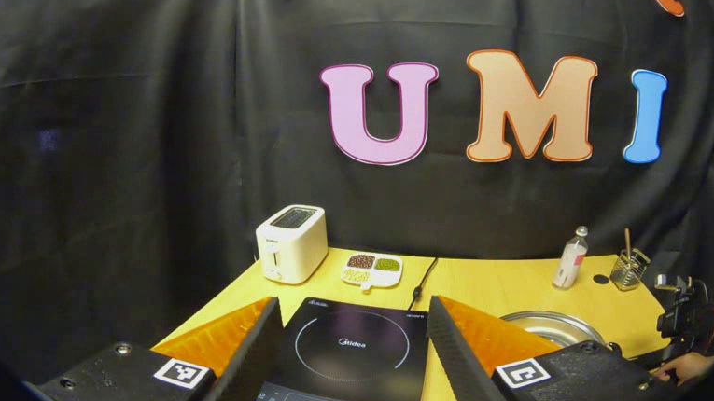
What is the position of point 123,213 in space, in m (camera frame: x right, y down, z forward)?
(-0.521, 0.052, 0.520)

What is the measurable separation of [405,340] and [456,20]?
784mm

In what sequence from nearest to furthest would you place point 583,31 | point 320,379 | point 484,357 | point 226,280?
1. point 484,357
2. point 320,379
3. point 583,31
4. point 226,280

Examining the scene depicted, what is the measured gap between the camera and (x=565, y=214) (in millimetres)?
667

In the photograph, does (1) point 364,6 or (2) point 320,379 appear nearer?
(2) point 320,379

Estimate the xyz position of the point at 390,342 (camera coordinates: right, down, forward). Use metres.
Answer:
(0.056, 0.278, 0.454)

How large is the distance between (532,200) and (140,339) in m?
1.10

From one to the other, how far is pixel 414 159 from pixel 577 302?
589 millimetres

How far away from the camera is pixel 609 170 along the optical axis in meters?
0.58

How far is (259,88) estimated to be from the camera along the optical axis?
0.76 meters

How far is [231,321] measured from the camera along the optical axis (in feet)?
0.39

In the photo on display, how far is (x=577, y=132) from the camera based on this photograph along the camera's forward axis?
573 millimetres

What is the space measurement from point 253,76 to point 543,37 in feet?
2.62

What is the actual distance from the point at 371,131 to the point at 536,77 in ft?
1.46

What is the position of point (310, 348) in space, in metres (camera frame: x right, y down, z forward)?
(-0.076, 0.283, 0.438)

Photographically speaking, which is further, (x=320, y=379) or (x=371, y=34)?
(x=371, y=34)

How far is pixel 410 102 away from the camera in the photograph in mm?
668

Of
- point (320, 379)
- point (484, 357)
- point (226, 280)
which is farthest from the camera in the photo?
point (226, 280)

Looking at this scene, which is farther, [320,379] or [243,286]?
[243,286]

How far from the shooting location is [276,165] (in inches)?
32.57

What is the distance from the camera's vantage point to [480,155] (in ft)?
2.20

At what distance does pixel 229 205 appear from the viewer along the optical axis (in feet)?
2.64

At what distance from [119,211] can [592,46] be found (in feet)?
3.96
